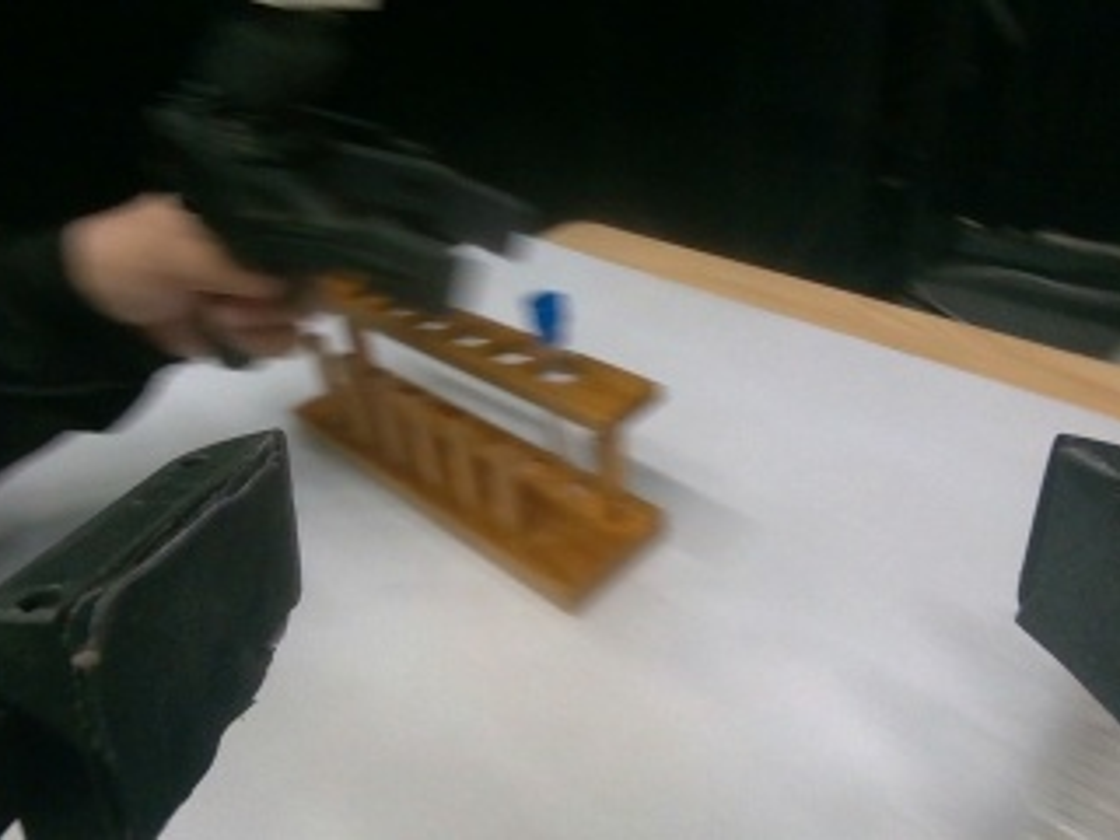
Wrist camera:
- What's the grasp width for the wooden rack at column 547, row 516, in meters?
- It measures about 0.099m.
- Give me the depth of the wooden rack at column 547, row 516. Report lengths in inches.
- I'd say 14.4in.
